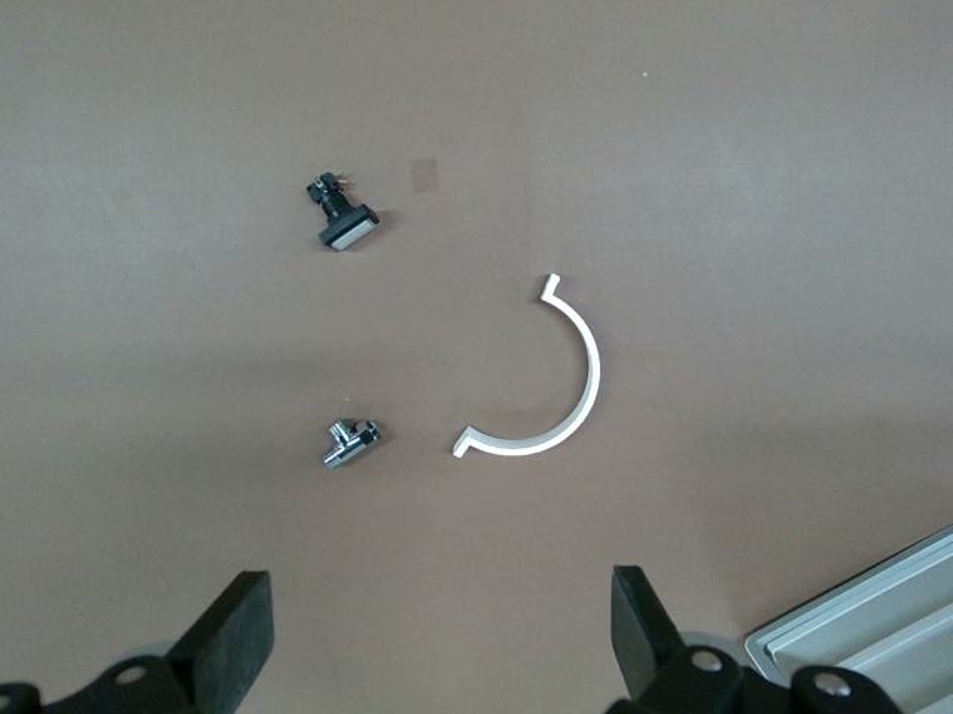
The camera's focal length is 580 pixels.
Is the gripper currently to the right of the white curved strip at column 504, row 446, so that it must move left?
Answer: Nope
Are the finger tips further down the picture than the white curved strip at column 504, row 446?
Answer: Yep
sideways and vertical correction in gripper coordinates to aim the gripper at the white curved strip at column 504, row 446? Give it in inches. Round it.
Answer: 1 right / 2 down
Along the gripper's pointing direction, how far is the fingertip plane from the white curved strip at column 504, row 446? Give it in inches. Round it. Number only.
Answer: 15
